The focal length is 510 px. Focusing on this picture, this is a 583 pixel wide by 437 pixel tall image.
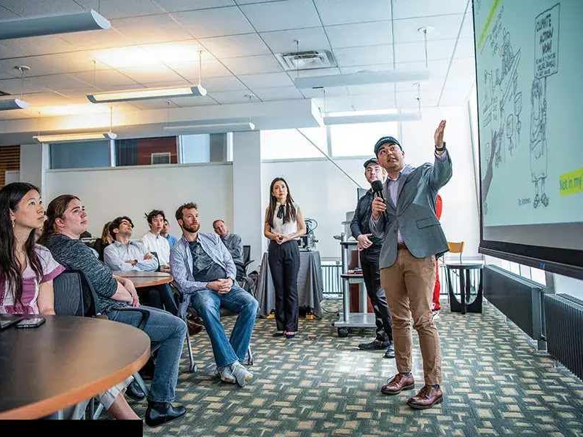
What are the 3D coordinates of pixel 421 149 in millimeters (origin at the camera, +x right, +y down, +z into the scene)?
(2233, -1183, 8713)

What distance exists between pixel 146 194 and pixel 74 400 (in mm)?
9038

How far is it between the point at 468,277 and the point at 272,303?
2409 millimetres

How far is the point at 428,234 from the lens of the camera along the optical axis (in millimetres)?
2812

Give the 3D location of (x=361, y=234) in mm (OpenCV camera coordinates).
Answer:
(620, 138, 4470)

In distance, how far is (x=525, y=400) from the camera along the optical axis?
286 centimetres

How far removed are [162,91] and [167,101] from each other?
2.27 metres

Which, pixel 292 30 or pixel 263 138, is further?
pixel 263 138

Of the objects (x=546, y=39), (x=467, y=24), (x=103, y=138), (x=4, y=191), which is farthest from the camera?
(x=103, y=138)

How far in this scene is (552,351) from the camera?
11.2ft

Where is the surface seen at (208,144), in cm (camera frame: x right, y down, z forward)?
(-155, -138, 941)

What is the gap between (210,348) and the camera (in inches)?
172

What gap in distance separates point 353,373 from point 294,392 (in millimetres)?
600

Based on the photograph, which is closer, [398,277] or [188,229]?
[398,277]

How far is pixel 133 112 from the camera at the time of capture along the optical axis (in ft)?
28.5

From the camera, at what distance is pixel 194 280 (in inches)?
141

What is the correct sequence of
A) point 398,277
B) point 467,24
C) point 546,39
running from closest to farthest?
point 546,39 < point 398,277 < point 467,24

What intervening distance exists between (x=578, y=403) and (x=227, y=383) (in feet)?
6.69

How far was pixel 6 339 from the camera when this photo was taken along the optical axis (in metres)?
1.40

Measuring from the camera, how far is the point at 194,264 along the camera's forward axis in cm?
362

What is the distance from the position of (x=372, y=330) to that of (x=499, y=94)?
11.3 feet

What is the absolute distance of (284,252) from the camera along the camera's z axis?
16.0 ft

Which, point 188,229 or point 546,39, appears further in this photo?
point 188,229
